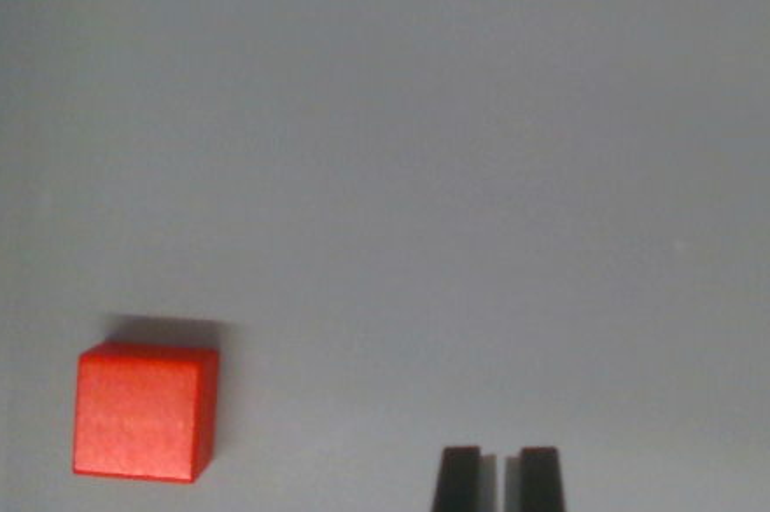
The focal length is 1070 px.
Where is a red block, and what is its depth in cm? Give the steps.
Position in the image: (144, 397)
Edge pixels: (75, 407), (213, 416)
Span in the image = √((213 - 75)² + (416 - 407)²) = 138 px
Physical span ≈ 4.8 cm
Distance = focal length × physical span / span in the image = 1070 × 4.8 / 138 = 37.2 cm
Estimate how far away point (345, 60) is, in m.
0.397
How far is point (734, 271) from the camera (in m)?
0.394
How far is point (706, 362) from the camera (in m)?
0.395
